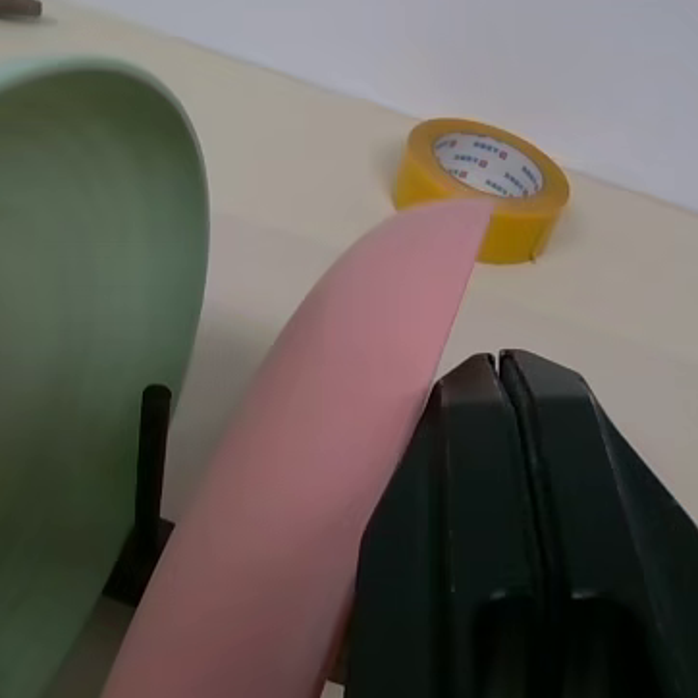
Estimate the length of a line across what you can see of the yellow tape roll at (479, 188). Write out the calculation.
Physical span ≈ 10.0 cm
Opposite edges: (406, 151), (552, 225)
Span in pixels = √((552 − 406)² + (225 − 151)²) = 164 px
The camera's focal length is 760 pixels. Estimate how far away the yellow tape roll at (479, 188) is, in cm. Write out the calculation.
Distance = focal length × physical span ÷ span in pixels = 760 × 10.0 ÷ 164 = 46.3 cm
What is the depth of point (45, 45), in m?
0.487
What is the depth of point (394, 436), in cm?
8.2
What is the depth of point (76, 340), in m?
0.190
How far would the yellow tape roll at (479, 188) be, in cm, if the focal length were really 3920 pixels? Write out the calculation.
Distance = focal length × physical span ÷ span in pixels = 3920 × 10.0 ÷ 164 = 239.0 cm
